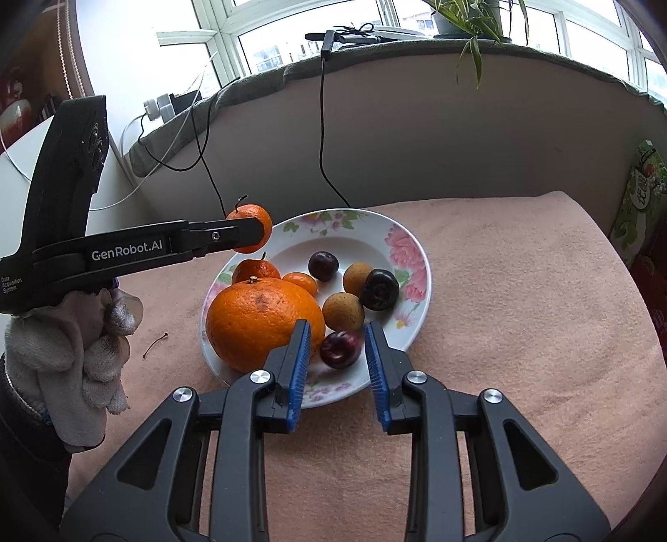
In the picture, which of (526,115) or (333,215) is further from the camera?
(526,115)

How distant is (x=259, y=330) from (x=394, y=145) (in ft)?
1.130

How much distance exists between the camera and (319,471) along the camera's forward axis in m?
0.110

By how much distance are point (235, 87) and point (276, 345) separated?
0.398m

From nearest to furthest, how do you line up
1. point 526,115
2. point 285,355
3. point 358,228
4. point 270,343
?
point 285,355, point 270,343, point 358,228, point 526,115

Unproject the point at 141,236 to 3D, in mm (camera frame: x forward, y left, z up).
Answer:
(88, 85, 12)

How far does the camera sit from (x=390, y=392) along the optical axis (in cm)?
7.2

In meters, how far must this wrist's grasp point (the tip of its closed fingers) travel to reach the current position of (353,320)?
0.031

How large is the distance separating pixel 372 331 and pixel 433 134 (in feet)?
1.140

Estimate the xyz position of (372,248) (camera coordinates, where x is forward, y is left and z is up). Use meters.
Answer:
(0.209, -0.031, 0.012)

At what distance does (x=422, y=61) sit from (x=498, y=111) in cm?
14.1

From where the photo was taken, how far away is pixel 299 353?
0.310 feet

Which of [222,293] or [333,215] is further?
[333,215]

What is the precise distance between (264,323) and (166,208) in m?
0.552

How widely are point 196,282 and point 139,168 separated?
1.291ft

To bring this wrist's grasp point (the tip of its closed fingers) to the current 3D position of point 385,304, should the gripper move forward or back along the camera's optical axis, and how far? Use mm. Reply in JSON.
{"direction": "forward", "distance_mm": 32}

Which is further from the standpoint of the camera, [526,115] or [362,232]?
[526,115]

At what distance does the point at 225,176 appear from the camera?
0.422 m

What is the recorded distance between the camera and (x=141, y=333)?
0.234 metres

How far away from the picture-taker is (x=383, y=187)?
407mm

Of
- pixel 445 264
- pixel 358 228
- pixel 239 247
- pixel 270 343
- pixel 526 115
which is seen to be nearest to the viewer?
pixel 270 343

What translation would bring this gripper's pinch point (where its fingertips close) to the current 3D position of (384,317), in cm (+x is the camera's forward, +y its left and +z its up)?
(3.4, -3.1, 0.1)

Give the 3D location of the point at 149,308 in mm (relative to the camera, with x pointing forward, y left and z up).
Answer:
(263, 238, -58)

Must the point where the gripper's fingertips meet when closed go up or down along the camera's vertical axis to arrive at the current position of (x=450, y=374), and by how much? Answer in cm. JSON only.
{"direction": "down", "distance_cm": 3.1}

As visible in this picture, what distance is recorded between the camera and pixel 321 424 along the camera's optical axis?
0.134 meters

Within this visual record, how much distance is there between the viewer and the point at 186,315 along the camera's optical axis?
237mm

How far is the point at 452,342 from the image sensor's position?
0.151 meters
